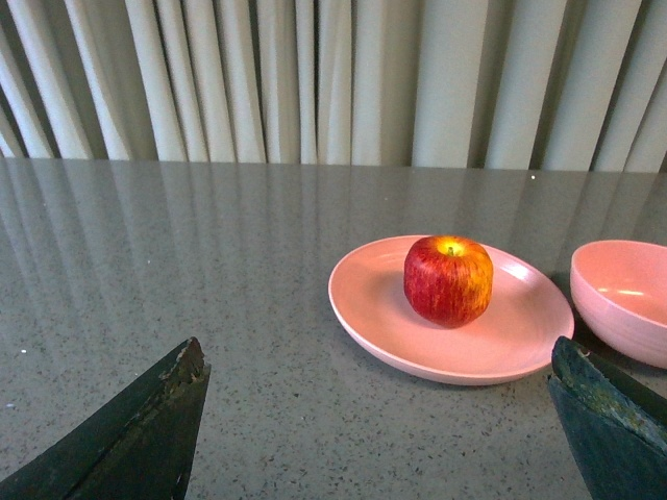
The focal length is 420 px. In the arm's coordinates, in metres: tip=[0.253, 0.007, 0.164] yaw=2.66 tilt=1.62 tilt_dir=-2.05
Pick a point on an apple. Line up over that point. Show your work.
Apple: pixel (448, 279)
Going straight down, the gripper lands: below the image
Offset right in the image ~ 0.077 m
Offset up in the image ~ 0.183 m
Image right, in the arm's axes = (cos(yaw), sin(yaw)) = (cos(2.66), sin(2.66)) = (-0.886, 0.463)
Image up, in the arm's axes = (-sin(yaw), cos(yaw)) = (-0.463, -0.886)
Move = offset right * image right + offset up * image up = 0.077 * (-0.886, 0.463) + 0.183 * (-0.463, -0.886) = (-0.153, -0.126) m
New position = tip + move = (0.253, 0.007) + (-0.153, -0.126) = (0.100, -0.119) m
Distance to move = sqrt((-0.153)**2 + (-0.126)**2) = 0.198 m
Lined up before the move (within 0.02 m)? 0.198 >= 0.02, so no
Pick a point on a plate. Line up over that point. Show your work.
Plate: pixel (375, 314)
Going straight down, the gripper lands: below the image
Offset right in the image ~ 0.031 m
Offset up in the image ~ 0.209 m
Image right, in the arm's axes = (cos(yaw), sin(yaw)) = (cos(2.66), sin(2.66)) = (-0.886, 0.463)
Image up, in the arm's axes = (-sin(yaw), cos(yaw)) = (-0.463, -0.886)
Move = offset right * image right + offset up * image up = 0.031 * (-0.886, 0.463) + 0.209 * (-0.463, -0.886) = (-0.124, -0.171) m
New position = tip + move = (0.253, 0.007) + (-0.124, -0.171) = (0.129, -0.164) m
Distance to move = sqrt((-0.124)**2 + (-0.171)**2) = 0.211 m
Lined up before the move (within 0.02 m)? 0.211 >= 0.02, so no
